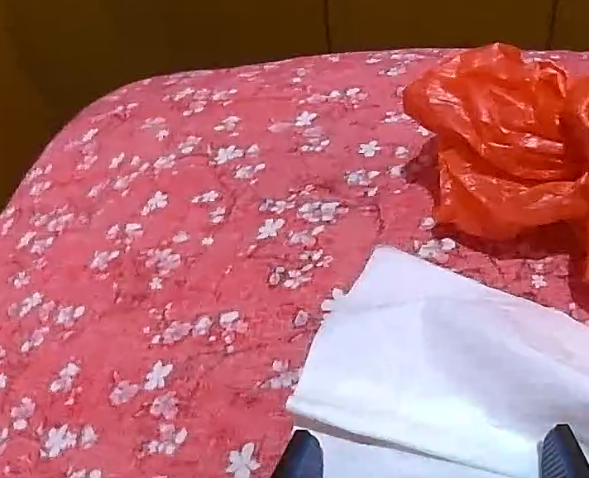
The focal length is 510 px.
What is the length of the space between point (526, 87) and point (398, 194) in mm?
63

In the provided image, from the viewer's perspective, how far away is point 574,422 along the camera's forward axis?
0.330ft

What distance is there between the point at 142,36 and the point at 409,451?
1014 mm

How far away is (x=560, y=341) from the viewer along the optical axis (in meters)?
0.117

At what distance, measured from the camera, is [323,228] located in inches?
7.15

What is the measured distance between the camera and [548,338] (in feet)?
0.386

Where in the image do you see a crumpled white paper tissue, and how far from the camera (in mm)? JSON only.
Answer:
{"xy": [519, 385], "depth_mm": 110}

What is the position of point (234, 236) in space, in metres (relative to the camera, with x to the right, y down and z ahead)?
(-0.023, -0.001, 0.191)

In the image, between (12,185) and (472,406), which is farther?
(12,185)

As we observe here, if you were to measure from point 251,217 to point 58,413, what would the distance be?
10.0 cm

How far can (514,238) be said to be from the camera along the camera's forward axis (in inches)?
6.30

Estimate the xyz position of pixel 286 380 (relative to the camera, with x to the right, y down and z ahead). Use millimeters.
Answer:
(-3, 39, 140)

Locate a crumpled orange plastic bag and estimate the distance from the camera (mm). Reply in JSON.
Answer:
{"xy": [587, 179], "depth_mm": 129}

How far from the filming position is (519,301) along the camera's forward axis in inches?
5.40

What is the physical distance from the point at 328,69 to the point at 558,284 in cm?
18.1

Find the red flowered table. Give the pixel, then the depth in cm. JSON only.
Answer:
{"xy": [122, 270], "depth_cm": 19.1}

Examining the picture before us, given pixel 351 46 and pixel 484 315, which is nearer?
pixel 484 315

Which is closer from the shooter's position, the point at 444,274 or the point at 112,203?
the point at 444,274

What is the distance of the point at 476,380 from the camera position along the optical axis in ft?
0.380

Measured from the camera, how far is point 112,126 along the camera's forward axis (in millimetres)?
276
